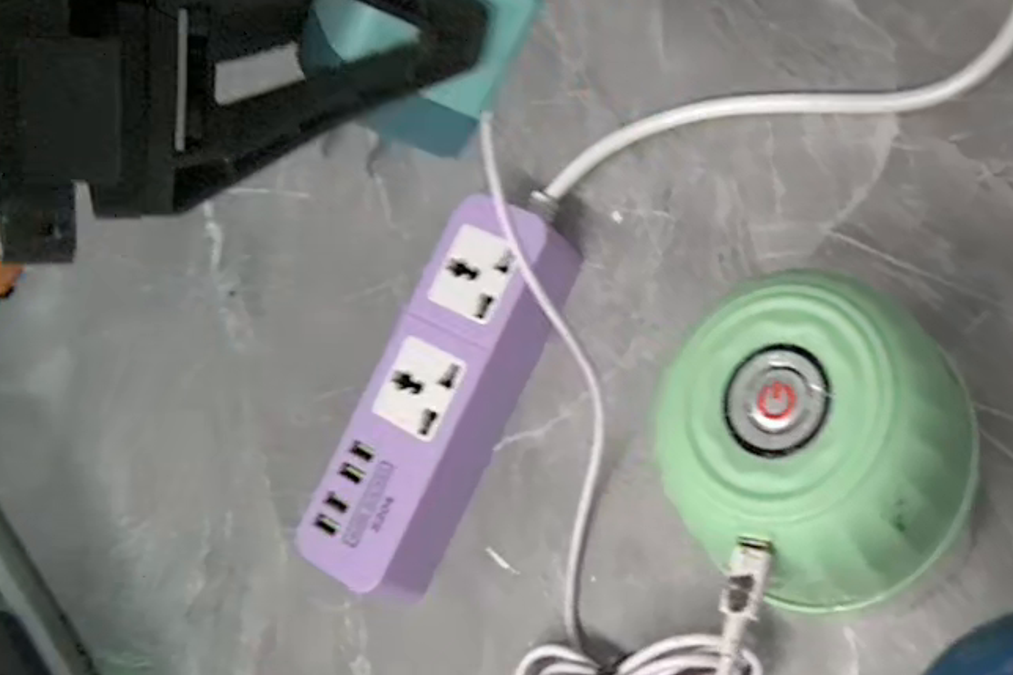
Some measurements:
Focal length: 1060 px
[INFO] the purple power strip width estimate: 5.7 cm
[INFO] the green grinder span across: 7.9 cm
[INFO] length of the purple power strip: 14.1 cm
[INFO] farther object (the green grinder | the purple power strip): The purple power strip
